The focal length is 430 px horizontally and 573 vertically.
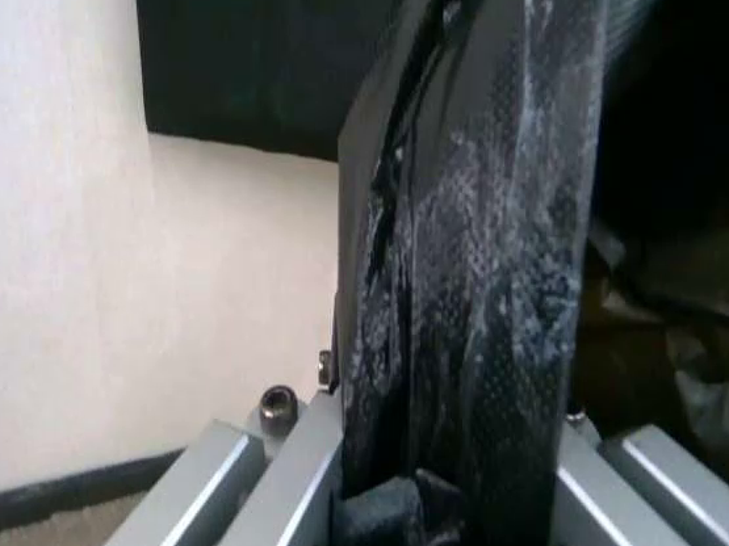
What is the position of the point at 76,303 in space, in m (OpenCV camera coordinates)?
(-0.270, 0.022, 0.390)

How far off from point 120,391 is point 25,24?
29.8 cm

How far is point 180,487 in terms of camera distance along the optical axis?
0.07 metres

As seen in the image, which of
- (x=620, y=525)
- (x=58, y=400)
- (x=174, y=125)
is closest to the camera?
(x=620, y=525)

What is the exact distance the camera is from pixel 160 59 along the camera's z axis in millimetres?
295

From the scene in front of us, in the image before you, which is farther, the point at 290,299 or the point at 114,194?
the point at 290,299

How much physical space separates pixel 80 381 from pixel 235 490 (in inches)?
17.94

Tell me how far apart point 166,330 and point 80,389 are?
4.00 inches

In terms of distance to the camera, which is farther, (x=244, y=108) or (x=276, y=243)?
(x=276, y=243)

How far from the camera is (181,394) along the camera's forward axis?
0.51m

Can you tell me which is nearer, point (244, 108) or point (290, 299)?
point (244, 108)

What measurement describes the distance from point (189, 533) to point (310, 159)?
1.201 feet

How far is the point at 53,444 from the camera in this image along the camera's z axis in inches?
18.35

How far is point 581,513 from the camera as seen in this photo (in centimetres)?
6.8

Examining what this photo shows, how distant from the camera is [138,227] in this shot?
37.6 cm

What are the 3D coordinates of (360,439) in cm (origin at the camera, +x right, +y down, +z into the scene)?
(-0.1, 2.4, 8.2)

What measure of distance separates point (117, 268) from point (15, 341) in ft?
0.36

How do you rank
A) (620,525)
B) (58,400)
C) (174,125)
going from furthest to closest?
(58,400) → (174,125) → (620,525)

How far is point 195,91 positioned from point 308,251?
18.9 centimetres

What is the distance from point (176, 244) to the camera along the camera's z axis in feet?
1.31

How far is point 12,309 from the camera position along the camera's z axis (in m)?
0.37

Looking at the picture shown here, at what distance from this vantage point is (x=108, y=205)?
355mm

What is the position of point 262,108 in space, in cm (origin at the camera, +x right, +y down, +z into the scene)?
(-8.0, -9.7, 33.1)
